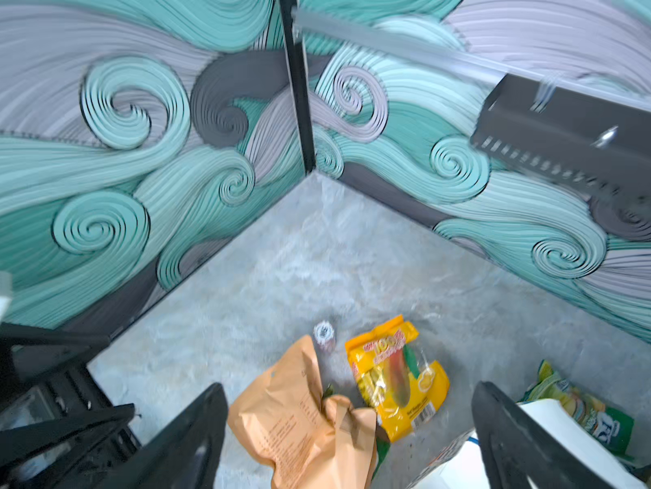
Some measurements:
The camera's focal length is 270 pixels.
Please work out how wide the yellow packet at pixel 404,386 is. 4.7 inches
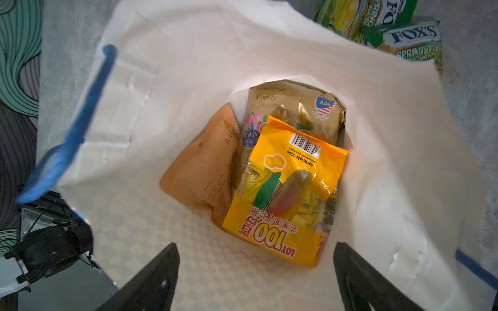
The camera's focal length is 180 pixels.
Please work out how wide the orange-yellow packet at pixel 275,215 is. 5.0 inches
